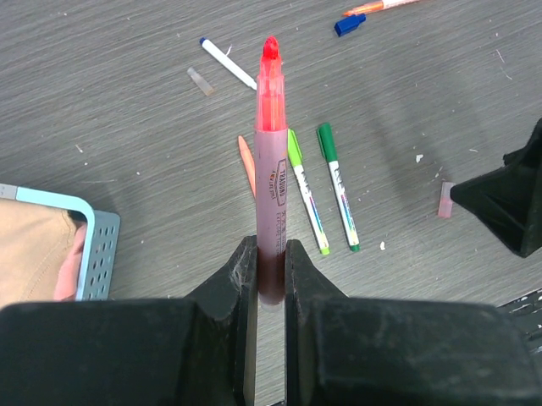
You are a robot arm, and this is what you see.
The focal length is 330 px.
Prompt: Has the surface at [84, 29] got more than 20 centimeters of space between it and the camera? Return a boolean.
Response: true

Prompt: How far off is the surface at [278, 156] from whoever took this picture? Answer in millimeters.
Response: 105 millimeters

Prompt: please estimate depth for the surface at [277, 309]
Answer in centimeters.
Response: 35.8 centimeters

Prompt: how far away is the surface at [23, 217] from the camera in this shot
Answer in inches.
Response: 11.0 inches

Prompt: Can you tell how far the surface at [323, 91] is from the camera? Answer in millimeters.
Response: 364 millimeters

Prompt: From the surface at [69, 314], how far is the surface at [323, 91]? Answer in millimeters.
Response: 365 millimeters

